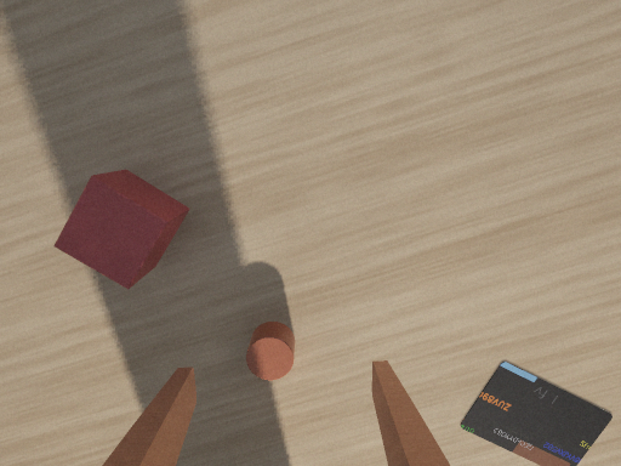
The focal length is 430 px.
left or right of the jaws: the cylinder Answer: Left.
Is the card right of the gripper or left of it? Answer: Right.
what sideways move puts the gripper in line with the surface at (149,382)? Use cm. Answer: 9.1 cm left.
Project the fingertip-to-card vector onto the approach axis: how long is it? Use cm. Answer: 9.2 cm.
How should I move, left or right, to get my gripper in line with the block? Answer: Left.
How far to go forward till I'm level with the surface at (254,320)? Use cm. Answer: 9.9 cm.
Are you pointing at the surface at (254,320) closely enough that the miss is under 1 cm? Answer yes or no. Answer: No.
